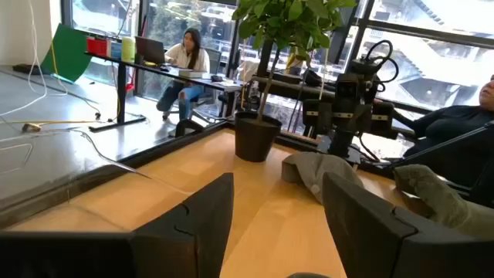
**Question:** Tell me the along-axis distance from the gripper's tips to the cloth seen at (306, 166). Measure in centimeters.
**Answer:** around 34.8 cm

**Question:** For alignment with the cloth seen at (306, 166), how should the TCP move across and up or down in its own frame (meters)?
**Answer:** 0.099 m right, 0.158 m down

